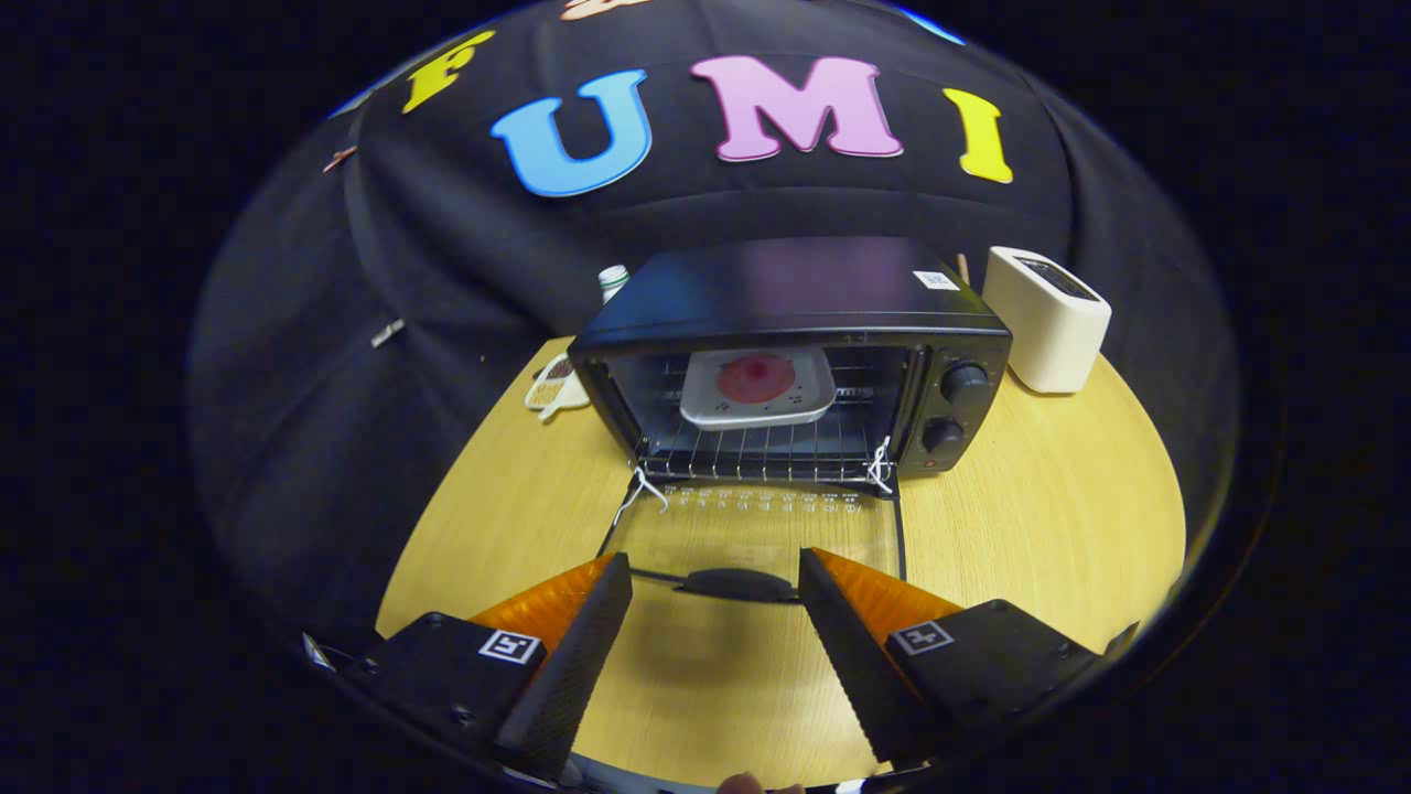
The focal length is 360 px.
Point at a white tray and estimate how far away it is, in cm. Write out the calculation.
Position in the image: (712, 411)
Edge pixels: (682, 392), (834, 384)
Span in the image = sqrt((834 - 682)^2 + (392 - 384)^2) = 152 px
Real span: about 14.8 cm
Depth = focal length * real span / span in the image = 360 * 14.8 / 152 = 35.1 cm
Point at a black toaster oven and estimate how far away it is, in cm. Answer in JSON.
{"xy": [790, 360], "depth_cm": 36.7}
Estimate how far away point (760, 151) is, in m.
0.49
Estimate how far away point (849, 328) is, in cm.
20.2
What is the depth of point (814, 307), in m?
0.23
